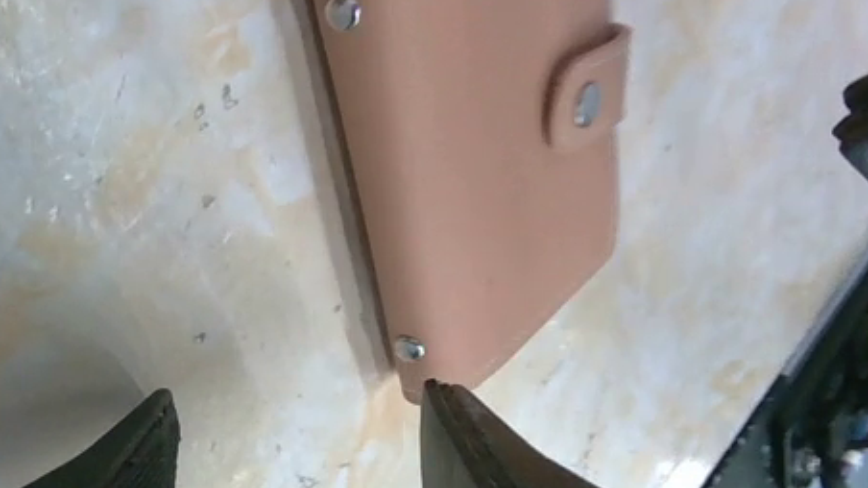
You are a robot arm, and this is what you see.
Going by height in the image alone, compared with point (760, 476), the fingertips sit higher.
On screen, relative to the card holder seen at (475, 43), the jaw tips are lower.
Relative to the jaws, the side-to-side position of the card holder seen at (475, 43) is 3.2 cm to the right.
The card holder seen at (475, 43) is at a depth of 16.4 cm.
